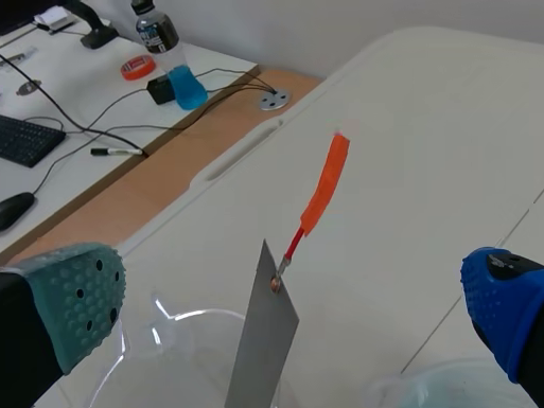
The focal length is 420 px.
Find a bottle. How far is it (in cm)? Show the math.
Location: (157, 31)
Edges: (155, 58), (182, 45)
Size in the image = sqrt((182 - 155)^2 + (58 - 45)^2) = 30 px
Physical size ≈ 5.9 cm
Depth = focal length * physical size / size in the image = 420 * 5.9 / 30 = 82.6 cm
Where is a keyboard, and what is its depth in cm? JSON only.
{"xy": [20, 142], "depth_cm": 95.1}
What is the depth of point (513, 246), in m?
0.295
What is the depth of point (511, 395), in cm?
17.8
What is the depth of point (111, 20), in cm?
133.5
